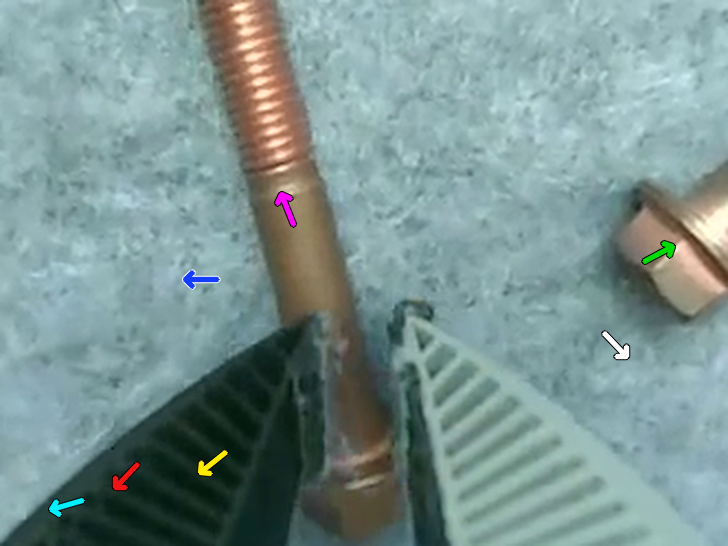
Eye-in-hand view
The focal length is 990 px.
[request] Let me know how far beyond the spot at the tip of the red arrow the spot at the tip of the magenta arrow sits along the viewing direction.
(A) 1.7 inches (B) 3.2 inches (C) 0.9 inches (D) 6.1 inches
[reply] (C) 0.9 inches
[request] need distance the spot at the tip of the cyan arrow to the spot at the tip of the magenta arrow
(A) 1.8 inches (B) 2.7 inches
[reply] (A) 1.8 inches
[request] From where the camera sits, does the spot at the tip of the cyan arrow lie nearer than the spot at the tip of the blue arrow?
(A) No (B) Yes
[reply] (B) Yes
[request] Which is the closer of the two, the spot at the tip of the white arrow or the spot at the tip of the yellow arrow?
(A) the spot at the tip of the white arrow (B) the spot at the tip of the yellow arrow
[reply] (B) the spot at the tip of the yellow arrow
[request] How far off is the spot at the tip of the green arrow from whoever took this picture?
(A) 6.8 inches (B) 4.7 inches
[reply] (B) 4.7 inches
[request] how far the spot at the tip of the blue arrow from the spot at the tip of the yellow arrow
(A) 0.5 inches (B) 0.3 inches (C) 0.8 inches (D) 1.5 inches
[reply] (D) 1.5 inches
